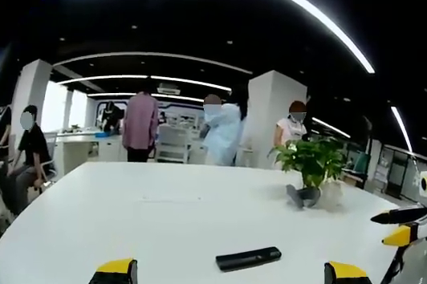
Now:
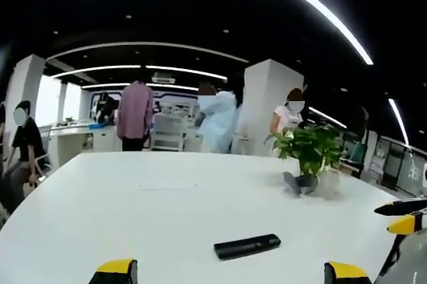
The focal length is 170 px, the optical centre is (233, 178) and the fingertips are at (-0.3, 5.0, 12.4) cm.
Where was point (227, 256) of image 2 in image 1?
[228, 268]
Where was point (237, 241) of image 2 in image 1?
[239, 254]
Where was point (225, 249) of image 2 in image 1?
[227, 262]
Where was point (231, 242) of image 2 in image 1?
[233, 255]
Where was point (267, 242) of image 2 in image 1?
[268, 255]
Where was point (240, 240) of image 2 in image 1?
[241, 252]
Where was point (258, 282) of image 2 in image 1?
out of view
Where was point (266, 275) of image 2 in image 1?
out of view
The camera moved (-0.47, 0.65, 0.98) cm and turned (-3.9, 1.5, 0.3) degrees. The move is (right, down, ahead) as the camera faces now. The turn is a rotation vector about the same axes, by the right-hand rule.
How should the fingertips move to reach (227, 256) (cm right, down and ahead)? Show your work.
Same point in image 1: (228, 268)
Lens distortion: too large to triangulate
Depth by eye ≈ 30.2 cm
Right of the camera ≈ -1.1 cm
Down from the camera ≈ 14.9 cm
Offset = (right, down, depth) − fingertips = (-1.1, 14.9, 30.2) − (-0.3, 5.0, 12.4) = (-0.8, 9.9, 17.8) cm
Between the fingers? no
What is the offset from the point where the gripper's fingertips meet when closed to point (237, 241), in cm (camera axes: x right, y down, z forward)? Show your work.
Same point in image 1: (239, 254)
Lens distortion: small
Without the rotation = (239, 254) rotated by (3.9, -1.5, -0.3) degrees = (235, 240)
Disparity in x = 235 − 237 = -2 px, too small to triangulate
Depth by eye ≈ 34.0 cm
Right of the camera ≈ 0.9 cm
Down from the camera ≈ 13.3 cm
Offset = (right, down, depth) − fingertips = (0.9, 13.3, 34.0) − (-0.3, 5.0, 12.4) = (1.2, 8.3, 21.6) cm
Between the fingers? no
